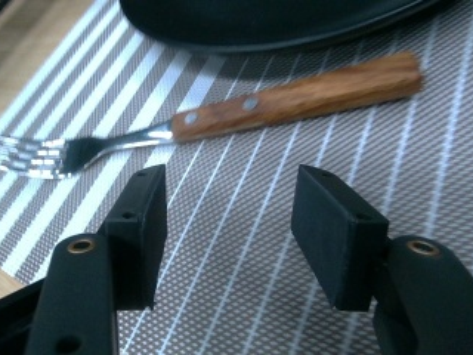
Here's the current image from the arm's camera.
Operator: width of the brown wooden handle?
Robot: Around 1.4 centimetres.
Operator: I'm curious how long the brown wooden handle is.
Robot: Around 9.8 centimetres.
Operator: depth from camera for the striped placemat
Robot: Around 11.2 centimetres.
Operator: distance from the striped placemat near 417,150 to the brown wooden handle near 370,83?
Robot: Around 2.9 centimetres.
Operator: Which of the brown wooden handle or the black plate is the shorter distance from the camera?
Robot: The brown wooden handle.
